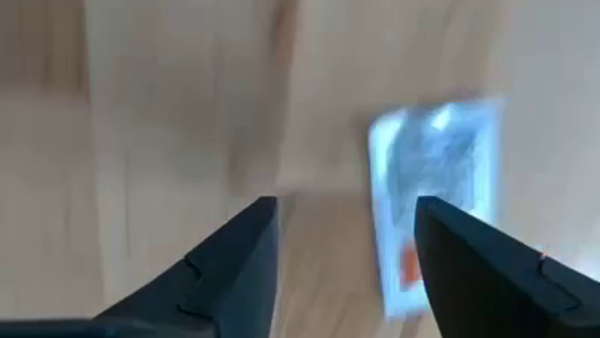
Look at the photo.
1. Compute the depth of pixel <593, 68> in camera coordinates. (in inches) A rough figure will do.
Depth: 4 inches.
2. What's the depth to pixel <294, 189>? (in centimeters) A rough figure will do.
Approximately 13 centimeters.
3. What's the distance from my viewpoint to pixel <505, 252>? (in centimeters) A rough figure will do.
8 centimeters, roughly.
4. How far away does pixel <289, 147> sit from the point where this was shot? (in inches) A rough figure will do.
Estimated at 5 inches.
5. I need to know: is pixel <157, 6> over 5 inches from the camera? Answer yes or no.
No.
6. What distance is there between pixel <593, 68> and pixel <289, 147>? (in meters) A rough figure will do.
About 0.08 meters.
